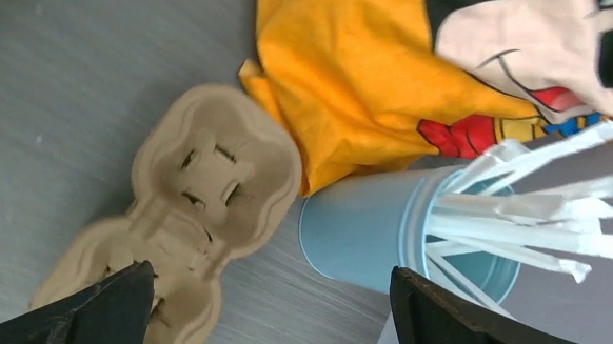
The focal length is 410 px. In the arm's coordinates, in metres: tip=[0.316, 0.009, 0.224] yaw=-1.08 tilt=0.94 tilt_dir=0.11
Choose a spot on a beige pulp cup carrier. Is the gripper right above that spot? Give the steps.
Beige pulp cup carrier: at (216, 175)
Spot straight below the gripper: (180, 246)
Error right in the picture: about 0.040 m
Error up in the picture: about 0.051 m
Picture right, in the arm's axes = (cos(yaw), sin(yaw)) = (cos(-1.08), sin(-1.08)) = (0.471, -0.882)
Picture up, in the arm's axes = (-sin(yaw), cos(yaw)) = (0.882, 0.471)
Move = error right * picture right + error up * picture up = 0.040 * (0.471, -0.882) + 0.051 * (0.882, 0.471) = (0.064, -0.011) m
New position = tip + move = (0.316, 0.009) + (0.064, -0.011) = (0.380, -0.002) m
Distance to move = sqrt(0.064^2 + (-0.011)^2) = 0.065 m
Lined up (within 0.02 m)? 0.065 >= 0.02, so no
